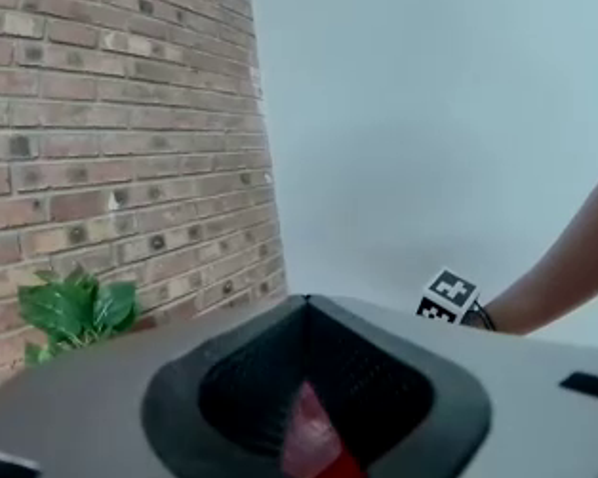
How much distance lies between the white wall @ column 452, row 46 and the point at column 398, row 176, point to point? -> Approx. 368 millimeters.
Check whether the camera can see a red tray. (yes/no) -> No.
